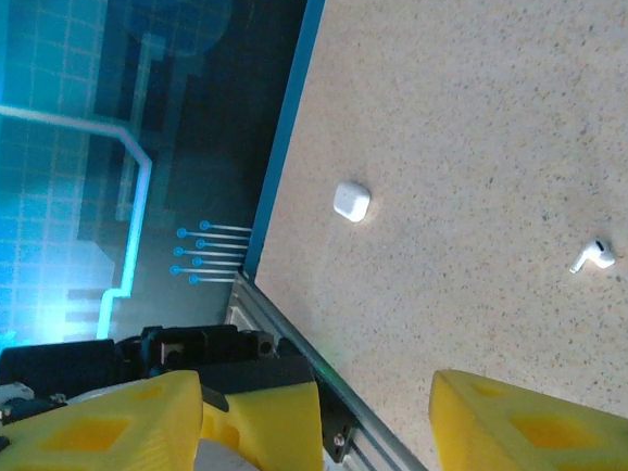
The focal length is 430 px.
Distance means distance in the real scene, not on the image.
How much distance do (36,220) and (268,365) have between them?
627 mm

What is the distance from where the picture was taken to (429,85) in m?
0.476

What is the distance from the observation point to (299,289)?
2.172 feet

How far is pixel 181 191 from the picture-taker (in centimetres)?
74.1

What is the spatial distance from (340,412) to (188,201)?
439 mm

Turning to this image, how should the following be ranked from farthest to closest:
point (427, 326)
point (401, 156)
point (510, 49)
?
point (401, 156) → point (427, 326) → point (510, 49)

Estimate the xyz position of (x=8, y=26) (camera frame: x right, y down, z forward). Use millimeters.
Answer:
(-400, -274, 545)

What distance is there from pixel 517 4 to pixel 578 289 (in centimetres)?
26.6

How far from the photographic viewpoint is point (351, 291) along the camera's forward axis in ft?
1.836

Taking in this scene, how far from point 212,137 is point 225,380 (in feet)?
2.096

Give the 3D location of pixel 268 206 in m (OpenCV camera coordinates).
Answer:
(-0.083, -0.053, 0.780)

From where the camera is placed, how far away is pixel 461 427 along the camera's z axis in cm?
7.6

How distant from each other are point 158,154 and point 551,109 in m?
0.571

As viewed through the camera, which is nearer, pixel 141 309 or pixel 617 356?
pixel 617 356

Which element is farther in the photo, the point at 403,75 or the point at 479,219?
the point at 403,75

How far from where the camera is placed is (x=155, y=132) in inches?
26.97

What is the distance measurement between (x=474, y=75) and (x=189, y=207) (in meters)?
0.519

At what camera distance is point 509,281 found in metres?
0.382

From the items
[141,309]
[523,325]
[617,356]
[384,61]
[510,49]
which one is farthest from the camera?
[141,309]

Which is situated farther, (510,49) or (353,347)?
(353,347)

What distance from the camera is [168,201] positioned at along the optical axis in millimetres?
735

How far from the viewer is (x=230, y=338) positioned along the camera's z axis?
202 millimetres

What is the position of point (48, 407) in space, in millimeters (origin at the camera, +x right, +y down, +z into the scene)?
(-102, 66, 161)
